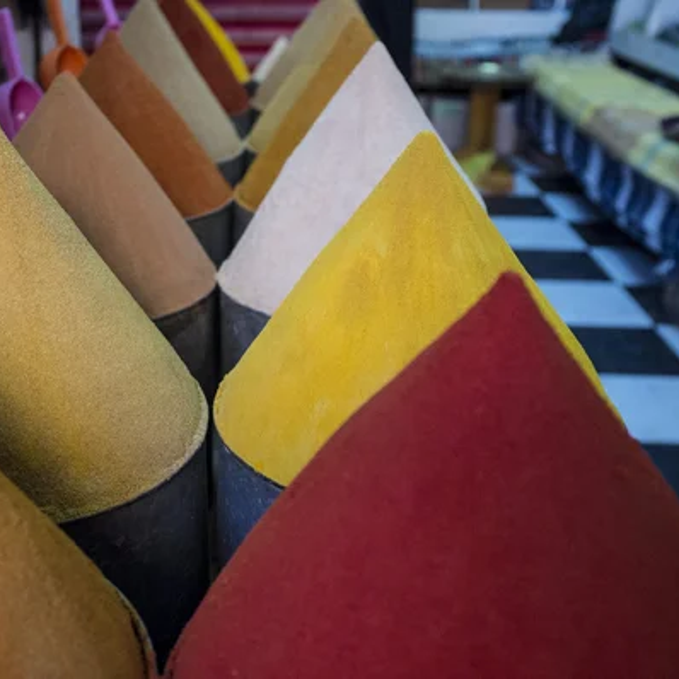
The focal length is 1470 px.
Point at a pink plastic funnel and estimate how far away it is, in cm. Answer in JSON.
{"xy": [16, 86], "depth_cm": 220.8}
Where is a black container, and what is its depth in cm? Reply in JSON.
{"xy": [156, 550], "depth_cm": 141.8}
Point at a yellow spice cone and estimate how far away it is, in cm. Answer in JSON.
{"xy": [33, 338], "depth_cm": 136.9}
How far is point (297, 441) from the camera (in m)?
1.398
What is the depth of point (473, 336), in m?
1.132
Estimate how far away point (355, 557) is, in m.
1.128
